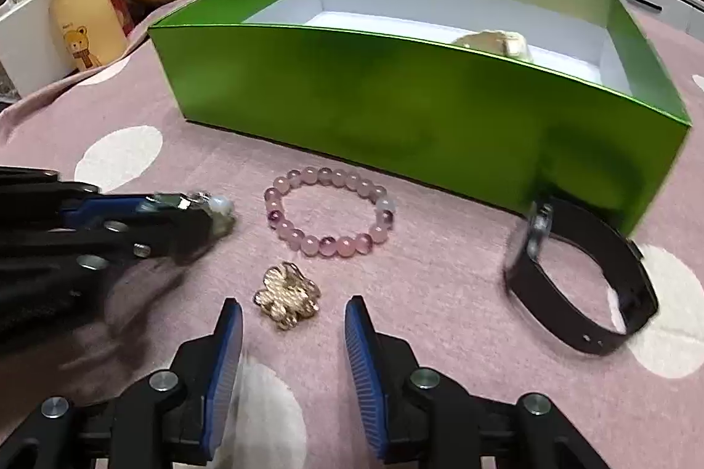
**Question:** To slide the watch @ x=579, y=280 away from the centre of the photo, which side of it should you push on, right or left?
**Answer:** left

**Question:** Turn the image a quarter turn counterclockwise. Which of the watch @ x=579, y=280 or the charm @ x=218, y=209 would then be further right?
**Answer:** the watch

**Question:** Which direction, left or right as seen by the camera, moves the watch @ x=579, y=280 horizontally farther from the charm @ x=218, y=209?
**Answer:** right

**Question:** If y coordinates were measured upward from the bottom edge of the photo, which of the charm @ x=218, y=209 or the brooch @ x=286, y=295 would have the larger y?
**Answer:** the charm

